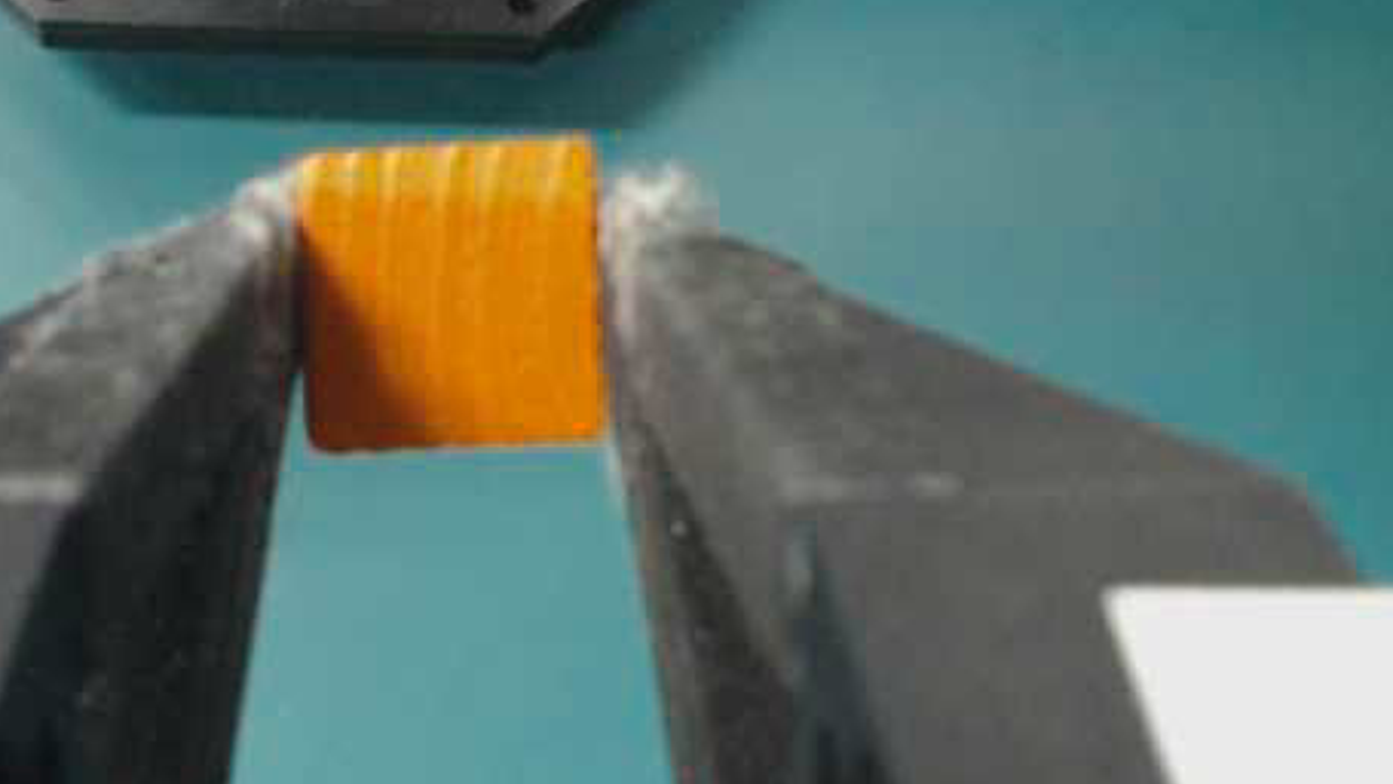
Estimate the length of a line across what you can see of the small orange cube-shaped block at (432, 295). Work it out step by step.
Actual size: about 2.2 cm
Edges: (302, 302), (601, 288)
Size in the image = sqrt((601 - 302)^2 + (302 - 288)^2) = 299 px
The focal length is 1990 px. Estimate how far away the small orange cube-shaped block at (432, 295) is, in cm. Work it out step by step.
Distance = focal length * actual size / size in the image = 1990 * 2.2 / 299 = 14.6 cm
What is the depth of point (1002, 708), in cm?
7.7
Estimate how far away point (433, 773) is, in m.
0.284
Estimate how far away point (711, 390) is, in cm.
11.2
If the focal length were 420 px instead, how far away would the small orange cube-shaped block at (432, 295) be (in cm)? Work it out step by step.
Distance = focal length * actual size / size in the image = 420 * 2.2 / 299 = 3.1 cm
